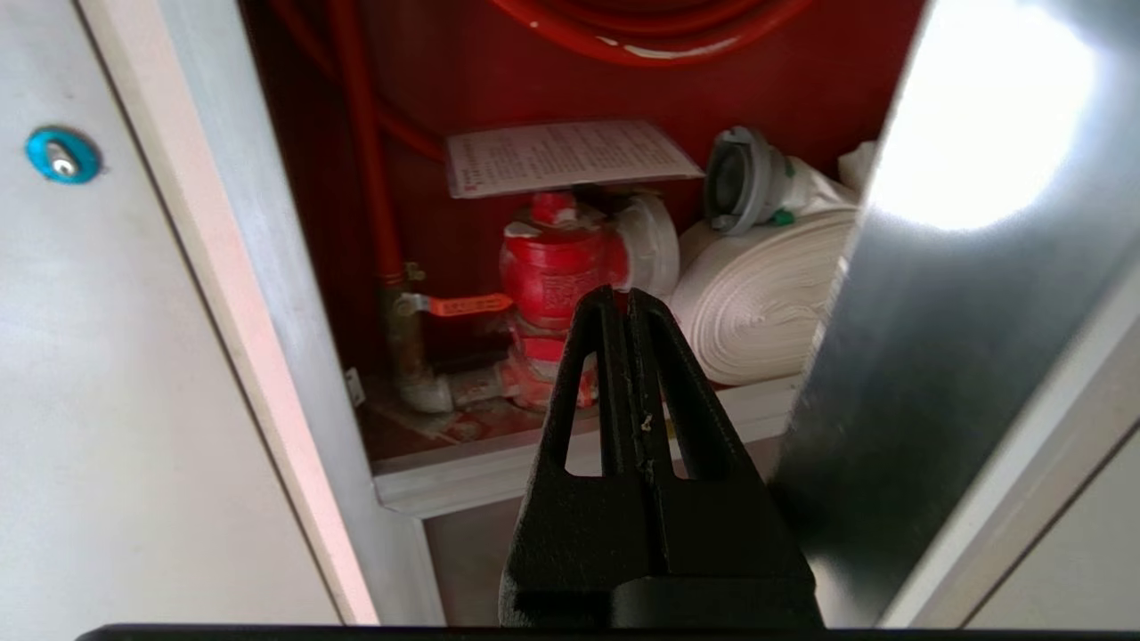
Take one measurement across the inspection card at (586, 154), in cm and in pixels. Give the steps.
Actual size ≈ 20.5 cm
Edge pixels: (445, 167), (679, 146)
Size in pixels = sqrt((679 - 445)^2 + (167 - 146)^2) = 235 px
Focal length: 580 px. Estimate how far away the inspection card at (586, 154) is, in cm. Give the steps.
Depth = focal length * actual size / size in pixels = 580 * 20.5 / 235 = 50.6 cm
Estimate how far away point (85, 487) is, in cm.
71.8
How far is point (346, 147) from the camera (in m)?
0.520
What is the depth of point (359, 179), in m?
0.488
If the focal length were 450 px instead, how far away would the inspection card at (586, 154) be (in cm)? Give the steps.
Depth = focal length * actual size / size in pixels = 450 * 20.5 / 235 = 39.3 cm
